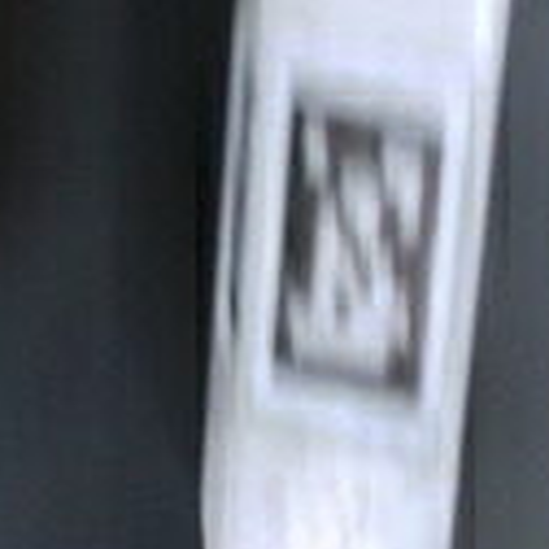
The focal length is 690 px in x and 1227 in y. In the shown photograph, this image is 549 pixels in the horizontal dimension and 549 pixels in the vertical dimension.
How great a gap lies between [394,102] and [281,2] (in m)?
0.016

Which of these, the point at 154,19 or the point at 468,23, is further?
the point at 154,19

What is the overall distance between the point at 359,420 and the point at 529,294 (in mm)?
52

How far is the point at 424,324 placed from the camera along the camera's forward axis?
9.0cm

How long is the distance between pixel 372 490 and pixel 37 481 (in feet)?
0.195

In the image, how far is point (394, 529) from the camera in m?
0.092

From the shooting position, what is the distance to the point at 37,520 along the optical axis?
11.6cm

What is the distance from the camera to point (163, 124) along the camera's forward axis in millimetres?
114

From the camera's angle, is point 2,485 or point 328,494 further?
point 2,485

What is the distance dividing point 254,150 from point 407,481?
3.1cm

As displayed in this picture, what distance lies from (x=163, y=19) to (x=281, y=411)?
45 mm

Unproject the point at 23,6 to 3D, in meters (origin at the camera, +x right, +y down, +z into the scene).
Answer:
(-0.040, -0.024, 0.109)

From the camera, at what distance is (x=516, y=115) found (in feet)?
0.409

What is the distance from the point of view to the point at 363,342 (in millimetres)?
89

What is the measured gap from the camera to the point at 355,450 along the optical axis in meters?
0.090

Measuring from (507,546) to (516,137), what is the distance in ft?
0.138

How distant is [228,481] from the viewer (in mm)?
89

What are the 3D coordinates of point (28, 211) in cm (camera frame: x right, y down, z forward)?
(-4.1, -0.6, 11.2)

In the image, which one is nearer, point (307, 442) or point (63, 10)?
point (307, 442)

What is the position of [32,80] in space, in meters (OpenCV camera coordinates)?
(-0.040, -0.018, 0.110)

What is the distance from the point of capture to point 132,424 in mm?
118
